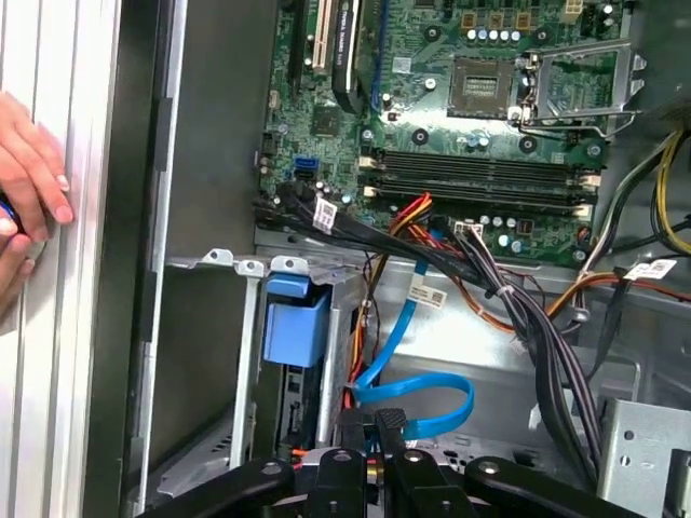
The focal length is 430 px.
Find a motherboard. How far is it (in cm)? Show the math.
Location: (402, 99)
Opposite edges: (268, 103), (608, 135)
Span in pixels = sqrt((608 - 268)**2 + (135 - 103)**2) = 342 px
Physical span ~ 23.6 cm
Depth = focal length * physical span / span in pixels = 430 * 23.6 / 342 = 29.7 cm
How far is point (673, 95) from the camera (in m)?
0.227
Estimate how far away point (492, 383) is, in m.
0.325
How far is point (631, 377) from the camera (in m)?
0.217
